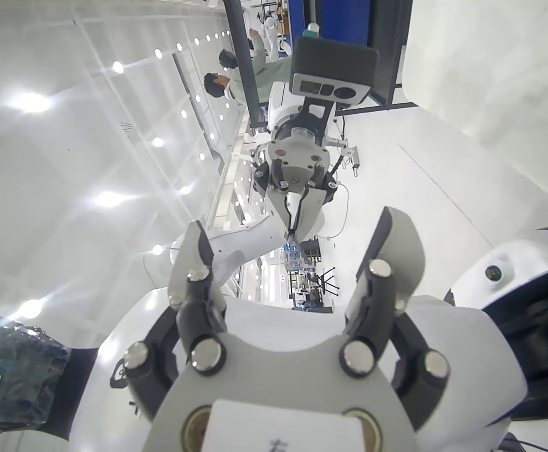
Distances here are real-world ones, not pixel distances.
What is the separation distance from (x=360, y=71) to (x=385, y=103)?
1103 millimetres

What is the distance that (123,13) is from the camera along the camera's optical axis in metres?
3.322

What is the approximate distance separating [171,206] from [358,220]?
406.6cm

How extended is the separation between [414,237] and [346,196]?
9.957 ft

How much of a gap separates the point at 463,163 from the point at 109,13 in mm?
5473

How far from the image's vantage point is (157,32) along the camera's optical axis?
162.12 inches

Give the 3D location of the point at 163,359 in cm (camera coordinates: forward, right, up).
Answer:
(7.1, -4.2, -5.2)

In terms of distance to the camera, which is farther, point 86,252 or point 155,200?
point 155,200

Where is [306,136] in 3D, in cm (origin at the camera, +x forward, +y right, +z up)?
(23.7, 3.3, 9.4)

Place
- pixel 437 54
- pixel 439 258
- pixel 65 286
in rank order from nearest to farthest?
pixel 437 54 < pixel 439 258 < pixel 65 286

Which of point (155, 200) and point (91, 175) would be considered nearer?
point (91, 175)

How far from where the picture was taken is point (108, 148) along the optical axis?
327.7cm

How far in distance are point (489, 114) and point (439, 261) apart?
4.274 feet

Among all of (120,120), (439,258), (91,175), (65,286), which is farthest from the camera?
(120,120)

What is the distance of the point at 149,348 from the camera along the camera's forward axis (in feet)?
0.228

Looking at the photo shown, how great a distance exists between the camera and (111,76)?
325.3 centimetres

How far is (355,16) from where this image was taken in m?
1.063

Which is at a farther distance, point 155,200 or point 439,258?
point 155,200

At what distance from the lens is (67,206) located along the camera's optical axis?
8.927 ft

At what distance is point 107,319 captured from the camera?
3181 millimetres

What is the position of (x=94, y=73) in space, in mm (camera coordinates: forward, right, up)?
(2978, -2978, 2309)

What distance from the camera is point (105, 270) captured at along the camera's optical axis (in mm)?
3230

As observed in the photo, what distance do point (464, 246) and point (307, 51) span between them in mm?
1330
